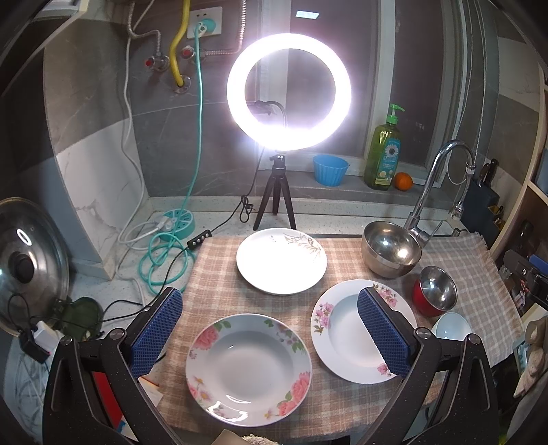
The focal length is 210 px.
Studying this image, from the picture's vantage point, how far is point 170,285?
41.4cm

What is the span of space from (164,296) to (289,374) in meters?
0.255

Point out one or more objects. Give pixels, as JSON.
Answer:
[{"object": "ring light", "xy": [288, 91]}]

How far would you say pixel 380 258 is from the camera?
14.22 inches

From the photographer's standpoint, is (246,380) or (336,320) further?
(336,320)

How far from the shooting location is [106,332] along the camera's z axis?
0.969ft

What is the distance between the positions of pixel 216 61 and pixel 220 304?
21.50 inches

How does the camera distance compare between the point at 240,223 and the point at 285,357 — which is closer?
the point at 285,357

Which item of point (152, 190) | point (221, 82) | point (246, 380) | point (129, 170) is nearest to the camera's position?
point (246, 380)

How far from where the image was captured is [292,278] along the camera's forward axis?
16.13 inches

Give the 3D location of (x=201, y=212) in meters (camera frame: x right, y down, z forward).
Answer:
(-0.214, -0.048, 0.634)

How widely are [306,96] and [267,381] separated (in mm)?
700

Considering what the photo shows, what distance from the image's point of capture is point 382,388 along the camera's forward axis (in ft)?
0.745

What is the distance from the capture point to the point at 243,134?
0.511 meters

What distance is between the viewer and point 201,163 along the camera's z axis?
21.87 inches

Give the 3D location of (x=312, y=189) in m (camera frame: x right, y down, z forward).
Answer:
(0.124, -0.113, 0.608)

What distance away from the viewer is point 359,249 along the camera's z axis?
48.1 centimetres

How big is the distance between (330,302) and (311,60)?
645 millimetres
